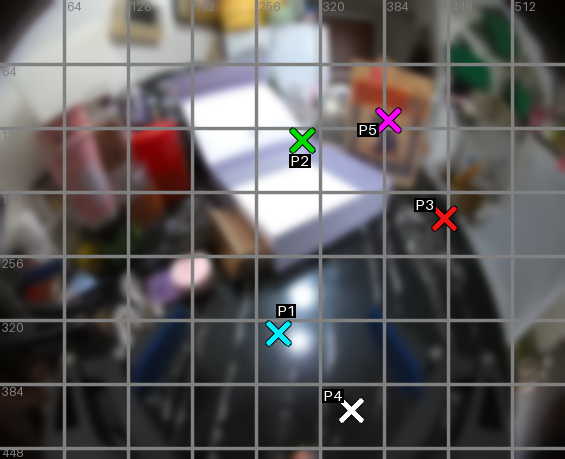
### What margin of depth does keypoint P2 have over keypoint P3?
0.110 m.

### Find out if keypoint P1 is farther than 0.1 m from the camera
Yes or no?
Yes.

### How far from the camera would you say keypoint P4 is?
0.150 m.

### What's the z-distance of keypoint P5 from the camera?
0.310 m.

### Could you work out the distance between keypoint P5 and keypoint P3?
0.207 m.

